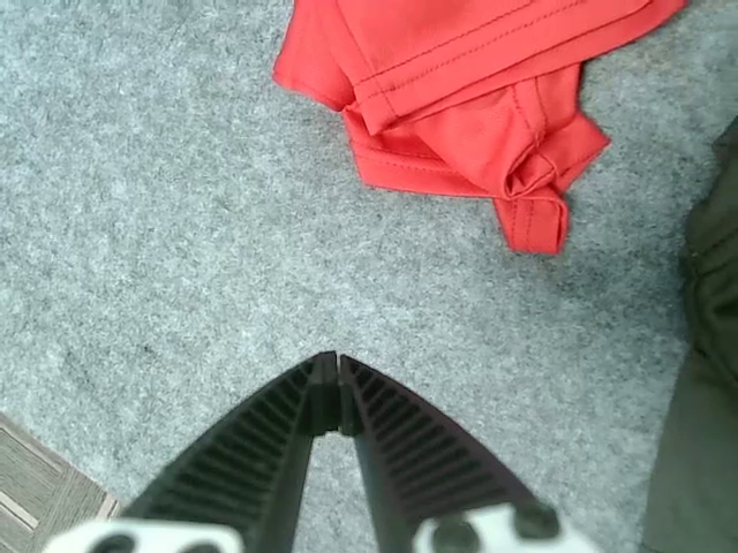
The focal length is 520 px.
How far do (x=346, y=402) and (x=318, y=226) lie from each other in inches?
4.86

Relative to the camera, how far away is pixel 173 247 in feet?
0.817

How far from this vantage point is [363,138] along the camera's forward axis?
21.5cm

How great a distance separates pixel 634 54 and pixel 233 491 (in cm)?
20.3

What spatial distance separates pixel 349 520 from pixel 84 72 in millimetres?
248

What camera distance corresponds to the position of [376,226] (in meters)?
0.225

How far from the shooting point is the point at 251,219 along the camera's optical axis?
23.8cm

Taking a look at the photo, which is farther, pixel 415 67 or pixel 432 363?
pixel 432 363

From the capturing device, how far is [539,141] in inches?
7.32

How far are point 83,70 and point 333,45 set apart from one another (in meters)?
0.148

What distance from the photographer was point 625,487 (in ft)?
0.672

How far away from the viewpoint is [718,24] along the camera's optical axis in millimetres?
189

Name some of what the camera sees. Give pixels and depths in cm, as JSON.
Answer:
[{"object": "crumpled red shirt", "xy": [461, 93], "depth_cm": 18.9}, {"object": "wooden floor strip", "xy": [35, 490], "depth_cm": 112.4}]

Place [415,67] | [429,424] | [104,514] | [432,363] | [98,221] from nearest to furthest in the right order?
[429,424], [415,67], [432,363], [98,221], [104,514]

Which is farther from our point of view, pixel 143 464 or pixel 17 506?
pixel 17 506

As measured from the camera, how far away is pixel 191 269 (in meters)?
0.247

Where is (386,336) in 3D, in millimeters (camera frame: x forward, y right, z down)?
(225, 9, 26)

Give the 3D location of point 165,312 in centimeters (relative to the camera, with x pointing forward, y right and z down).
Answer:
(25.2, -9.7, 1.7)
